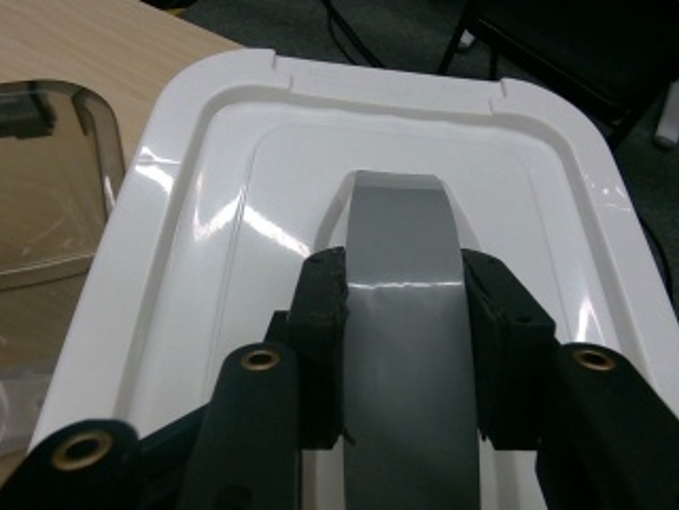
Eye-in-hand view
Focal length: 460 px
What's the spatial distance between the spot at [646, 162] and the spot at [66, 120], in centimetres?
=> ~161.4 centimetres
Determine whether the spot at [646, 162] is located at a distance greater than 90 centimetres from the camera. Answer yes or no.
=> yes
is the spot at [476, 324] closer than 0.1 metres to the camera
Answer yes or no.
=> yes
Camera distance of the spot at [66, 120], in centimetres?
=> The spot at [66, 120] sits about 24.2 centimetres away.
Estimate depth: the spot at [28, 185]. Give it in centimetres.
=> The camera is 27.3 centimetres from the spot at [28, 185].
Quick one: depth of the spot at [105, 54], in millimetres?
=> It's roughly 442 millimetres from the lens.
